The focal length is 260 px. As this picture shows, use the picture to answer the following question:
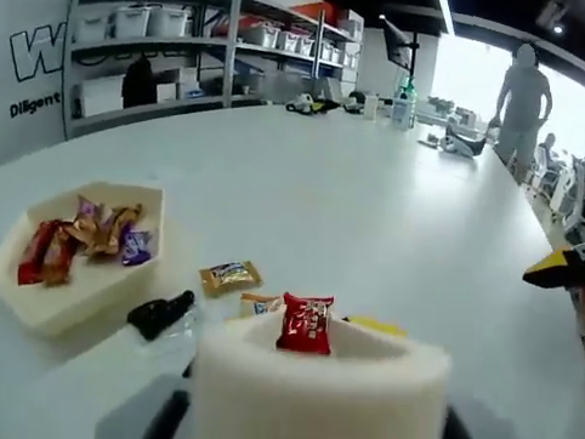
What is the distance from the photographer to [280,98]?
100.91 inches

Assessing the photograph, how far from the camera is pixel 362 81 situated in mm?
4778

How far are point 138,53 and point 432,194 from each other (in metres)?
2.598

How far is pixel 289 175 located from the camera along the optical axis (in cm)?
39.4

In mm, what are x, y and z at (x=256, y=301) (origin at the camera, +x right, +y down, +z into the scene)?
(-24, 56, 166)

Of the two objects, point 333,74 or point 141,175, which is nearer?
point 141,175

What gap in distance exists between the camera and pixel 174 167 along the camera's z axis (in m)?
0.385

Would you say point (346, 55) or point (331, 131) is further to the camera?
point (346, 55)

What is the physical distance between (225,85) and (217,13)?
3.675 ft

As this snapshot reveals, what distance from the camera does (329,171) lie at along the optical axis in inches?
16.65

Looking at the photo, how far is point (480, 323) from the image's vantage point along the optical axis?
0.157m

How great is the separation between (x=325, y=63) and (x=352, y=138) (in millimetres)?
3217

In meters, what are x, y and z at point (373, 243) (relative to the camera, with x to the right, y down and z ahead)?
(0.082, 0.025, 0.252)

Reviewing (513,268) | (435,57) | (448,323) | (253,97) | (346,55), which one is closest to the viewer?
(448,323)

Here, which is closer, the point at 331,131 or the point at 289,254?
the point at 289,254

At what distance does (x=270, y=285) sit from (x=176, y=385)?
103mm

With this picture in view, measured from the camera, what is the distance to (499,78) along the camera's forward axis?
10.471 ft

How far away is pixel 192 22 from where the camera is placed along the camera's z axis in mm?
1968

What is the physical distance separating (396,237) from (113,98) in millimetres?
2096

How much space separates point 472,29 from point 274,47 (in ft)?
13.790

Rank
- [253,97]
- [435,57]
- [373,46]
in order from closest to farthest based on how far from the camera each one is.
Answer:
[253,97] < [435,57] < [373,46]

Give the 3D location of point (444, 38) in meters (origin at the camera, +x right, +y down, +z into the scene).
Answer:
(3.125, -3.730, 3.584)

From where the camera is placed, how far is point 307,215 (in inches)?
11.45
